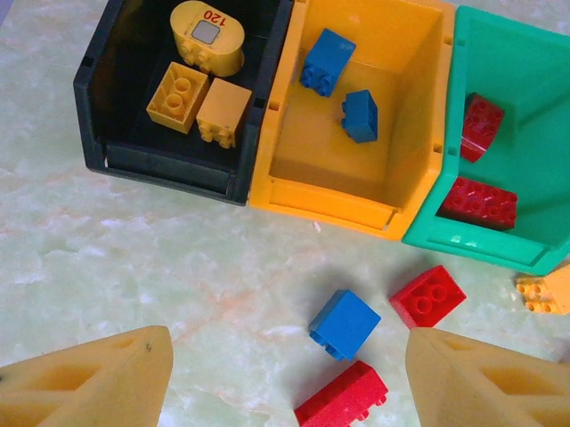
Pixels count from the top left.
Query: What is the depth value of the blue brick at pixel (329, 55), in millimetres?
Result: Estimated at 292 millimetres.
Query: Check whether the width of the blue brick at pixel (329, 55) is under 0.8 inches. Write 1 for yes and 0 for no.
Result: 0
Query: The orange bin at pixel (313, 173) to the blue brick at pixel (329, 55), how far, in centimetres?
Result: They're about 10.0 centimetres apart.
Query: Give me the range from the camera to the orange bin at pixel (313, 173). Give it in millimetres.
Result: 300 millimetres, roughly.
